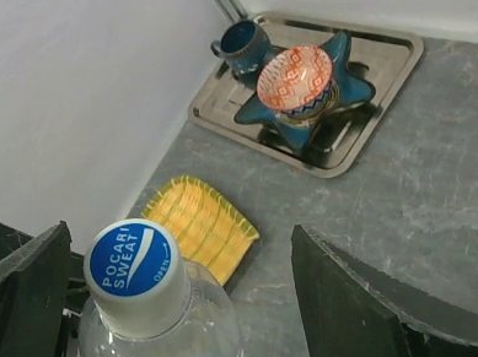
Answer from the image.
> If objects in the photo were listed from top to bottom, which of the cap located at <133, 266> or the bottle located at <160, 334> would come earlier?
The cap
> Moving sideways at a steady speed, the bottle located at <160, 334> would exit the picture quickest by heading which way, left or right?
Left
